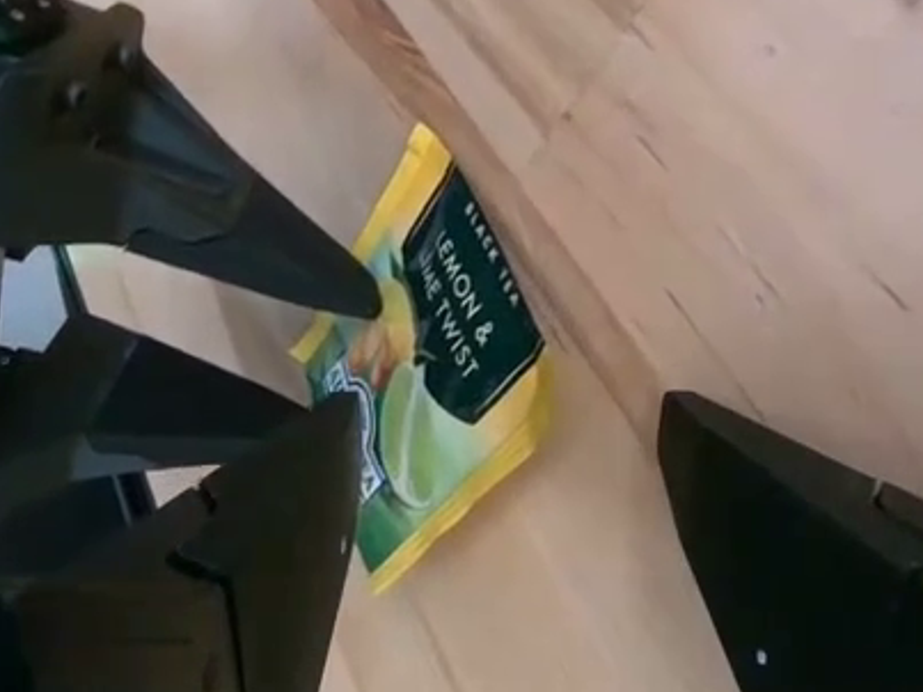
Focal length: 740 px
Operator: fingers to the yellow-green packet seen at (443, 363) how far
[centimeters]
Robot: That's about 3.1 centimetres.
